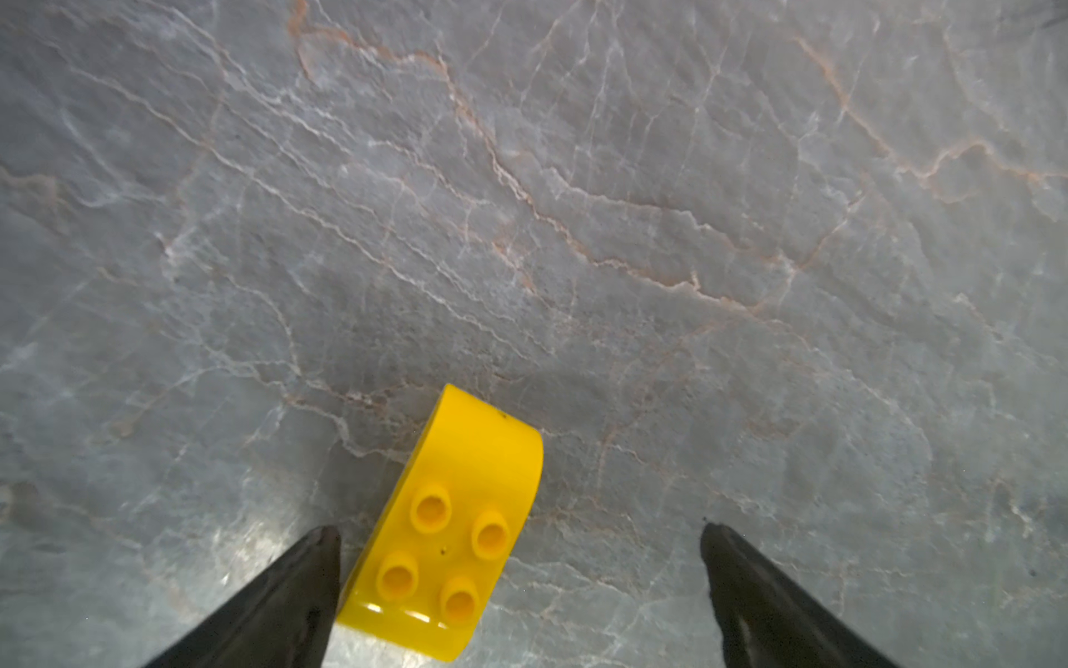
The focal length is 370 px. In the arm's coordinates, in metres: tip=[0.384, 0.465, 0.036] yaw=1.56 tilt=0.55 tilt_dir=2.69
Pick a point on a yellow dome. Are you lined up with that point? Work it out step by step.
Yellow dome: pixel (456, 520)
Where the gripper would land: (525, 546)
Gap right in the image ≈ -0.017 m
Gap up in the image ≈ 0.007 m
Image right, in the arm's axes = (cos(yaw), sin(yaw)) = (cos(1.56), sin(1.56)) = (0.011, 1.000)
Image up, in the arm's axes = (-sin(yaw), cos(yaw)) = (-1.000, 0.011)
Move = gap right * image right + gap up * image up = -0.017 * (0.011, 1.000) + 0.007 * (-1.000, 0.011) = (-0.007, -0.017) m
Goal = tip + move = (0.384, 0.465) + (-0.007, -0.017) = (0.377, 0.448) m
Distance to move = sqrt((-0.007)^2 + (-0.017)^2) = 0.018 m
Lined up (within 0.02 m)? 0.018 < 0.02, so yes
